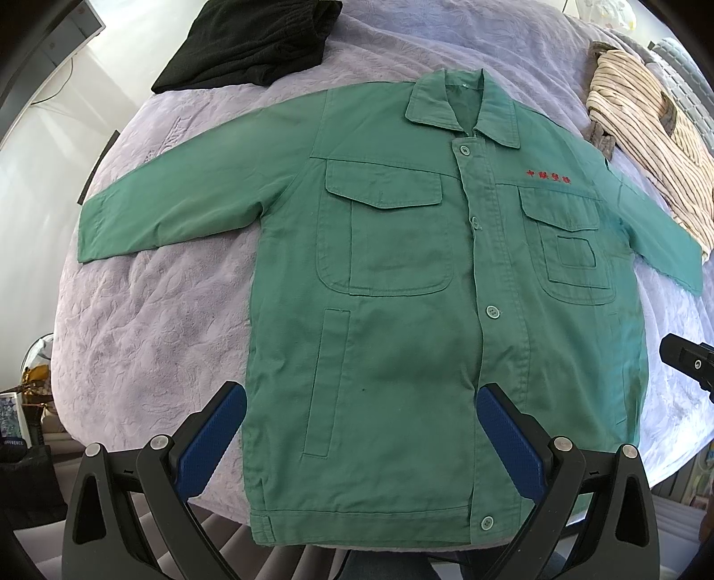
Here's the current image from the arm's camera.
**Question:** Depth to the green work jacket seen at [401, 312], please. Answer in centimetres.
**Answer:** 22.5 centimetres or so.

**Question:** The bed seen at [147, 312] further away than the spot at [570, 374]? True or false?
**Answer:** True.

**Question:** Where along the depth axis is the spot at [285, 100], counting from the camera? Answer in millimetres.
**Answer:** Its depth is about 313 millimetres.

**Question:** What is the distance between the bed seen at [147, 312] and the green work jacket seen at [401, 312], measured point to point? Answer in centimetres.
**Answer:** I get 30.2 centimetres.

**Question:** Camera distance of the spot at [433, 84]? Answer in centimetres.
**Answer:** Maybe 29.1 centimetres.

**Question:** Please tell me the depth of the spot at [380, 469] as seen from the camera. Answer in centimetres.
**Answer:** That's 18.9 centimetres.

